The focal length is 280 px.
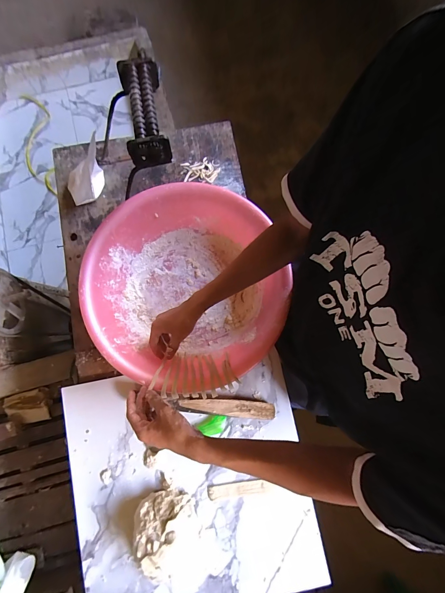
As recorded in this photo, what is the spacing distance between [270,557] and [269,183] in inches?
62.63

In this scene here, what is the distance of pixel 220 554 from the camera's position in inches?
22.42

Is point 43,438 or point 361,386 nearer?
point 361,386

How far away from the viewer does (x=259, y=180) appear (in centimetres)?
163.2

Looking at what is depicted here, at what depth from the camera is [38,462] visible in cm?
95.2

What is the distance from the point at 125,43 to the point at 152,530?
223.4 cm

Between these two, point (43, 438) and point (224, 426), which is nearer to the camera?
point (224, 426)

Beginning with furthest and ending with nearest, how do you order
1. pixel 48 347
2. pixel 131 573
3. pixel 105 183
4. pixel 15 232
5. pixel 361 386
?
pixel 15 232 → pixel 48 347 → pixel 105 183 → pixel 131 573 → pixel 361 386

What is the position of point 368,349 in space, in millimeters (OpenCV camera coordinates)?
(175, 64, 341)

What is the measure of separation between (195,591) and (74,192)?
91.7cm

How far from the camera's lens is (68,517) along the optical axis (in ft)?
3.01

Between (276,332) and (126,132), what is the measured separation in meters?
1.84

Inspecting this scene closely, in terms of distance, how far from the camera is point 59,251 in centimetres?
155.1

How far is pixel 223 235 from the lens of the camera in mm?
683

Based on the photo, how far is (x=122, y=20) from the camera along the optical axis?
63.24 inches

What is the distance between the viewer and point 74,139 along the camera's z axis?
184.3 centimetres

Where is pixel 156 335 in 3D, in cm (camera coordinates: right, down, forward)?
(-13.5, 7.8, 56.6)

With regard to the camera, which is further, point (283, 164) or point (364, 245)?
point (283, 164)

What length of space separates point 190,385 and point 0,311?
64.2 cm

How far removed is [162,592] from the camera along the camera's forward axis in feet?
1.84

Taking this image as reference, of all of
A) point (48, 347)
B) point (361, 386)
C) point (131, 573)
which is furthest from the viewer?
point (48, 347)

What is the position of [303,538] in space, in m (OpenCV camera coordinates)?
(0.167, 0.499, 0.575)

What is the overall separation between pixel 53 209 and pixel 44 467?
52.78 inches
